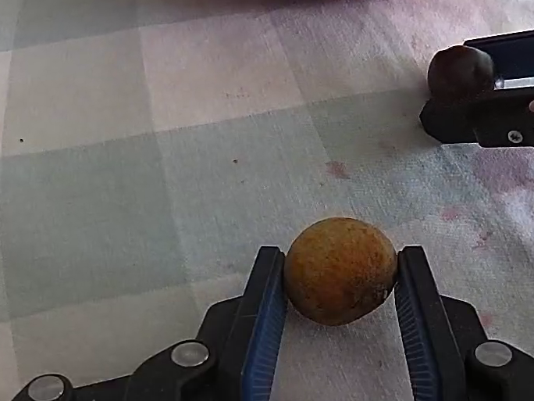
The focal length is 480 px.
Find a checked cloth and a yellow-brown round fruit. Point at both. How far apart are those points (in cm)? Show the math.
Checked cloth: at (4, 109), depth ≈ 14.0 cm
Yellow-brown round fruit: at (339, 282), depth ≈ 10.6 cm
Difference in the image plane ≈ 12.6 cm
Depth difference = 14.0 - 10.6 = 3.4 cm
Distance = sqrt(difference in the image plane^2 + depth difference^2) = sqrt(12.6^2 + 3.4^2) = 13.1 cm
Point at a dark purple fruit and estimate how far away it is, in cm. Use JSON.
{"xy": [461, 73], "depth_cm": 17.4}
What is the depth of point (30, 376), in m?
0.095
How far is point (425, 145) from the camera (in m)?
0.173
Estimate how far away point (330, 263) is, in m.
0.108
